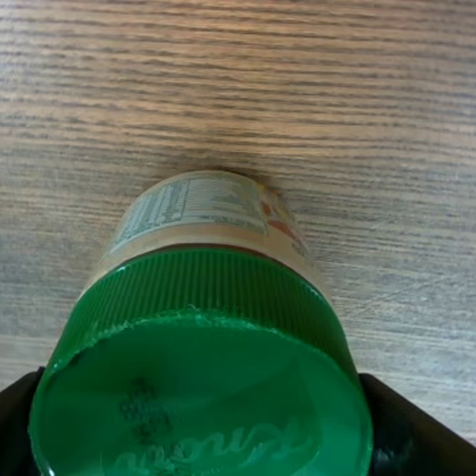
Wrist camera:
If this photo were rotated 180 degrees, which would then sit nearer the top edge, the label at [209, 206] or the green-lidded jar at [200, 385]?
the green-lidded jar

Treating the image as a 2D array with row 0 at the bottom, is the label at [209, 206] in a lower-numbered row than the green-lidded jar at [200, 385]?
no

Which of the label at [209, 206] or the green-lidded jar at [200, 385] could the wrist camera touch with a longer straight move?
the label

